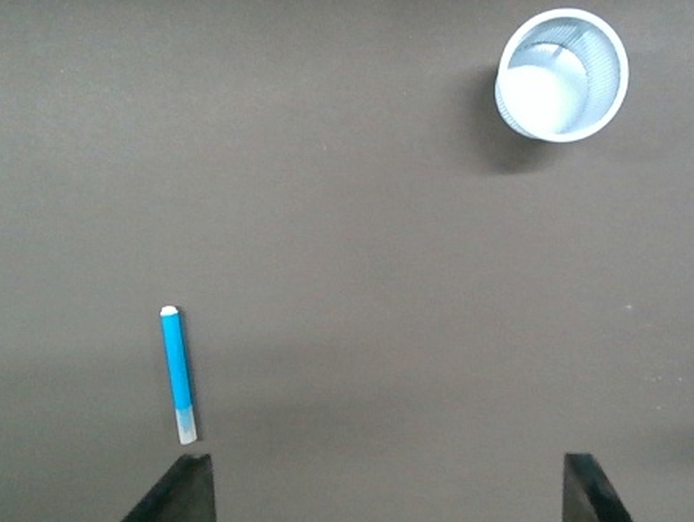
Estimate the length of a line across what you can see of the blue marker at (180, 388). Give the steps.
Actual span ≈ 13.5 cm
Edges: (168, 306), (189, 441)
Span in the image = sqrt((189 - 168)^2 + (441 - 306)^2) = 137 px
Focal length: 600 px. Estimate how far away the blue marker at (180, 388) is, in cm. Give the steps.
Distance from the camera = focal length * actual span / span in the image = 600 * 13.5 / 137 = 59.1 cm
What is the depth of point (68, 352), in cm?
56.2
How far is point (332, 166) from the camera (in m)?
0.527
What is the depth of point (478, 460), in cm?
57.1
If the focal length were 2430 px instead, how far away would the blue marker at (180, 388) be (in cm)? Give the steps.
Distance from the camera = focal length * actual span / span in the image = 2430 * 13.5 / 137 = 239.5 cm
